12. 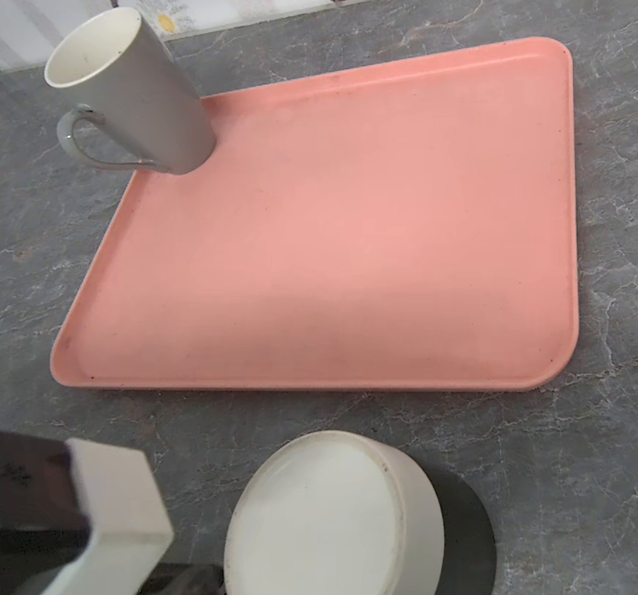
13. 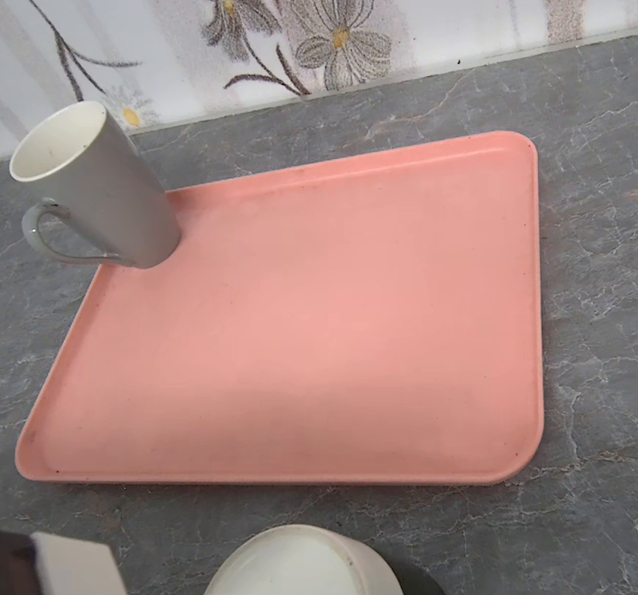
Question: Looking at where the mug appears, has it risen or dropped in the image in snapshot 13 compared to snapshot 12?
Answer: Dropped

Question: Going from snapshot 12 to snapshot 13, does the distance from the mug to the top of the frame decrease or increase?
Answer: Increase

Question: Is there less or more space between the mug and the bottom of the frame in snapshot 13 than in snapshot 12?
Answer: Less

